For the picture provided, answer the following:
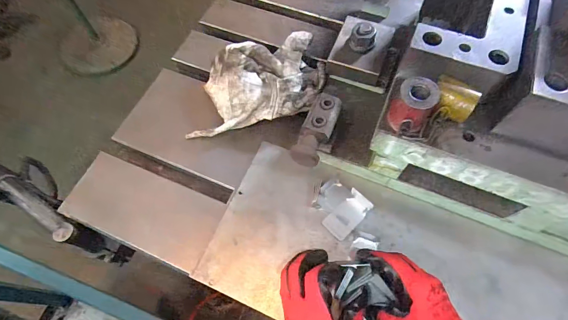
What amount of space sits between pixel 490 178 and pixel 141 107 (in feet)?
1.646

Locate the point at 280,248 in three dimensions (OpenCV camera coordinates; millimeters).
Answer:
(-5, 118, 437)

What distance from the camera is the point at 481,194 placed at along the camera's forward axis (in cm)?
42.0

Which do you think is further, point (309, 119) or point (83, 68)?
point (83, 68)

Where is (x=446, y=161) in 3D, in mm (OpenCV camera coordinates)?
(180, 2, 366)

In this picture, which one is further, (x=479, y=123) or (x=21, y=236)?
(x=21, y=236)

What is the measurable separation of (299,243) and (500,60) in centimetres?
31.0

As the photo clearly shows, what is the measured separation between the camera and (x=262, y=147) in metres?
0.497

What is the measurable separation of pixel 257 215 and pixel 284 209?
0.038 meters

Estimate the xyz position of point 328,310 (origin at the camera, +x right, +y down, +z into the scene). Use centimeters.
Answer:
(4.6, 15.6, 34.1)

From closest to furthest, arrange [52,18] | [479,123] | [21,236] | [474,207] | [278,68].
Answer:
[479,123] < [474,207] < [278,68] < [21,236] < [52,18]

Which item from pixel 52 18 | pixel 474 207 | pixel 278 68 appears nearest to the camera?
pixel 474 207

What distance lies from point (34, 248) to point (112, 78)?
36.44 inches

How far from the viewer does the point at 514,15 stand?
1.206 feet

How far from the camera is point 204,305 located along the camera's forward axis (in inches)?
50.46

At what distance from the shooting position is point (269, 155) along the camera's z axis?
0.494 m

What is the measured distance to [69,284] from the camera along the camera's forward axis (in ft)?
1.980

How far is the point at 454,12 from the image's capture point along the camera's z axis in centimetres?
44.7

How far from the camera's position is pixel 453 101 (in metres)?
0.340

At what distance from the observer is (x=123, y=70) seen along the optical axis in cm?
178.1

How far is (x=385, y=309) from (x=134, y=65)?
73.20 inches

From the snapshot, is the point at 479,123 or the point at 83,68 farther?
the point at 83,68

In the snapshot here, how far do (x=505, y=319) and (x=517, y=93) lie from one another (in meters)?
0.269
